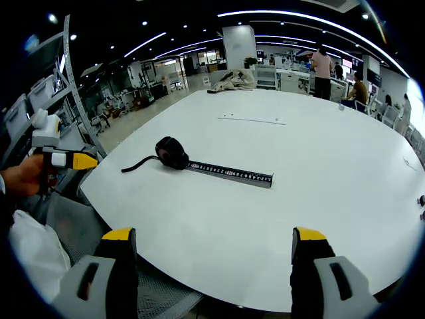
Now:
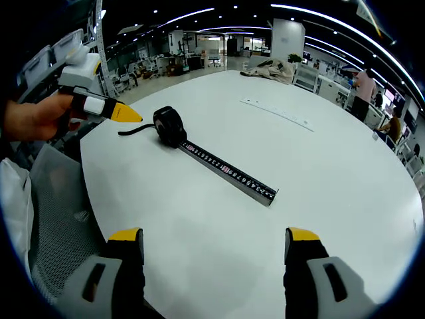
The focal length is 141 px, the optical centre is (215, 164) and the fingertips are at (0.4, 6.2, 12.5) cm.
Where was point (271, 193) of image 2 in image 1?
[269, 178]
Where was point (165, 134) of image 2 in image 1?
[171, 160]
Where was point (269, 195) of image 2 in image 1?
[267, 179]
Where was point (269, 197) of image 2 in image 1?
[268, 181]
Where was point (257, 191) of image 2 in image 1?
[258, 180]
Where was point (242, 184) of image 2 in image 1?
[246, 179]
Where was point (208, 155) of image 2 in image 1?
[212, 167]
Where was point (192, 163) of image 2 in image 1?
[201, 176]
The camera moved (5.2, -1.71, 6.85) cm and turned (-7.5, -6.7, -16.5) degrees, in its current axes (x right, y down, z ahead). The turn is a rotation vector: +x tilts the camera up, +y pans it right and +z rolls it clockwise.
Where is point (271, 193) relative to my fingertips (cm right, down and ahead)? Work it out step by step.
Match in image 1: (269, 178)
Lens distortion: small
With the camera's turn undone = (269, 178) rotated by (7.5, 6.7, 16.5) degrees = (284, 178)
Shift in y = 178 − 193 = -15 px
Pixels from centre = 178 − 164 = 14 px
Depth = (focal length × move down − pixels from centre × move ahead) / shift = (141 × (-1.71) − 14 × 6.85) / (-15) = (-241.11 − 95.9) / (-15) = -337.01 / (-15) = 22.5 cm
Right of the camera ≈ 9.8 cm
Down from the camera ≈ 5.1 cm
From the fingertips = (right, down, depth) − fingertips = (9.8, 5.1, 22.5) − (0.4, 6.2, 12.5) = (9.4, -1.1, 10.0) cm
Between the fingers? no
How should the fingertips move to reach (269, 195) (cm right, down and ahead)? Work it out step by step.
Match in image 1: (267, 179)
Lens distortion: too large to triangulate
Depth by eye ≈ 21.8 cm
Right of the camera ≈ 9.0 cm
Down from the camera ≈ 5.1 cm
From the fingertips = (right, down, depth) − fingertips = (9.0, 5.1, 21.8) − (0.4, 6.2, 12.5) = (8.6, -1.1, 9.3) cm
Between the fingers? no
